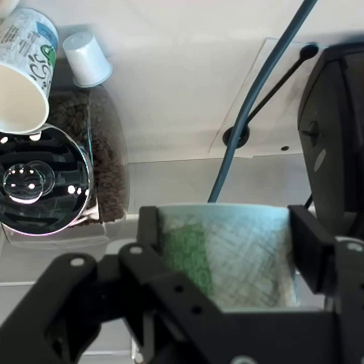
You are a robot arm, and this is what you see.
**How much is the width of the small plain white cup at <87, 57>?**
4.0 cm

**Work out how long the small plain white cup at <87, 57> is.**
6.1 cm

**Length of the straight line joining the small plain white cup at <87, 57> and the standing paper cup at <6, 75>?**
10.2 cm

**between the small plain white cup at <87, 57> and the standing paper cup at <6, 75> which is further from camera**
the small plain white cup

